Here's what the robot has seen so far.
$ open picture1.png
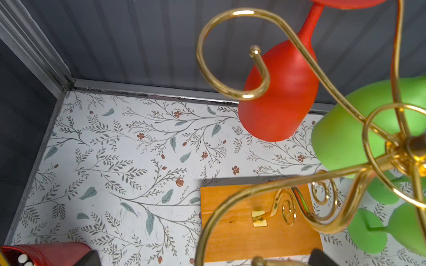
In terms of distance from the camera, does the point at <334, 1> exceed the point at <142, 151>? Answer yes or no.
no
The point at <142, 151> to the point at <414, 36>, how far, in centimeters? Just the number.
52.9
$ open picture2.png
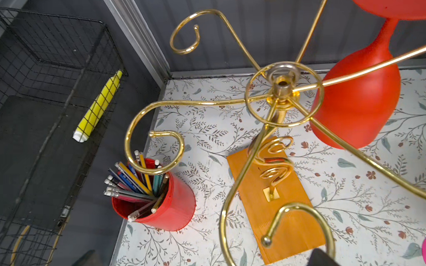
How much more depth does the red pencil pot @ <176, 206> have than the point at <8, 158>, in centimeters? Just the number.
12.2
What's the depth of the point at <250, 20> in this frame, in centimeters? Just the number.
50.6
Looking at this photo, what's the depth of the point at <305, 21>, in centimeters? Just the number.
48.6
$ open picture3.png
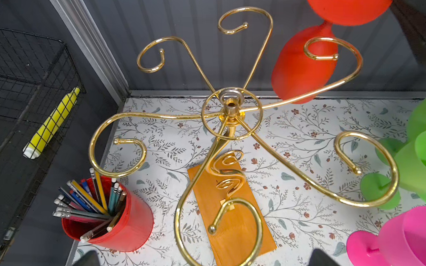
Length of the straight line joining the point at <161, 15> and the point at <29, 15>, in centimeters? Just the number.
24.9
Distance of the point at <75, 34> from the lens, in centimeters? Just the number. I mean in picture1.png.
40.3
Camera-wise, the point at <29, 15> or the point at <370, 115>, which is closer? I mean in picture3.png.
point at <29, 15>
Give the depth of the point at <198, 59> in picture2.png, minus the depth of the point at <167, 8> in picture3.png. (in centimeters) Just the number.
16.1
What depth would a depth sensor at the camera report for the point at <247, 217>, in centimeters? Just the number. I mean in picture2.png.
43.3
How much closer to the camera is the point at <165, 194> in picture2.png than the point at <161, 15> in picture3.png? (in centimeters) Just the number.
11.2
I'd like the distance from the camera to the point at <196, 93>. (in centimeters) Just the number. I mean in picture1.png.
51.6
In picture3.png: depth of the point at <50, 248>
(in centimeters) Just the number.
42.5
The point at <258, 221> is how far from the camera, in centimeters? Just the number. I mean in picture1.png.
38.1
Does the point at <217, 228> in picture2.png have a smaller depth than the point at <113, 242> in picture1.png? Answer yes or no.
no
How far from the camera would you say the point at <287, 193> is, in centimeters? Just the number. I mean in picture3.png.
47.4
